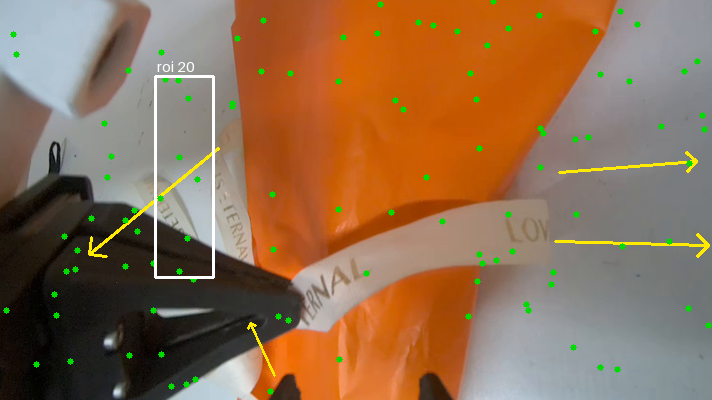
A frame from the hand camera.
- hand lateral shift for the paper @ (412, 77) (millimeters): 25 right
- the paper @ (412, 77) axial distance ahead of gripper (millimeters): 86
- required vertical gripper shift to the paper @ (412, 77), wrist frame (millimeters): 72 up
